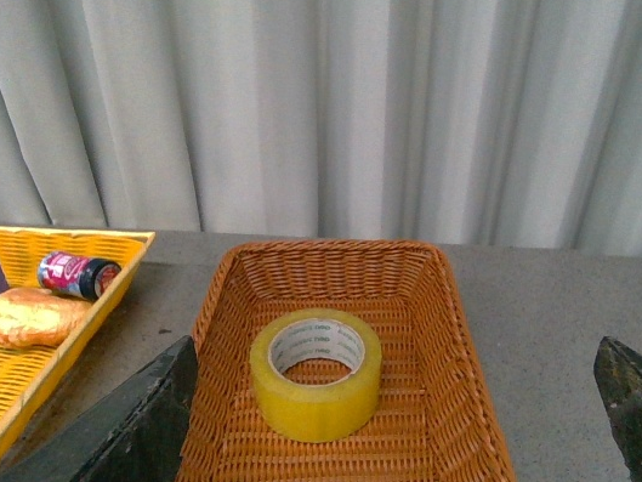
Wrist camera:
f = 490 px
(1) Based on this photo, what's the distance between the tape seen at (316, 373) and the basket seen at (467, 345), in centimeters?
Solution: 14.5cm
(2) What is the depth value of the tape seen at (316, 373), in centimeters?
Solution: 45.7cm
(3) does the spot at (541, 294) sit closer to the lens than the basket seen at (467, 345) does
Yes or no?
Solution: no
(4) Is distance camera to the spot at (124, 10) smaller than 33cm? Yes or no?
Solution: no
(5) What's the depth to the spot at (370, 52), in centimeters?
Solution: 57.1cm
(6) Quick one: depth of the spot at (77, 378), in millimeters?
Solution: 474mm
